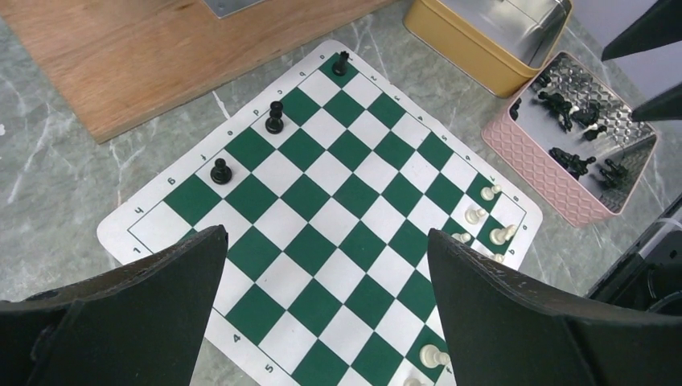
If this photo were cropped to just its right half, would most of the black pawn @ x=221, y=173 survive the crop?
no

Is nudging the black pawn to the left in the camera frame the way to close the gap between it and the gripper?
no

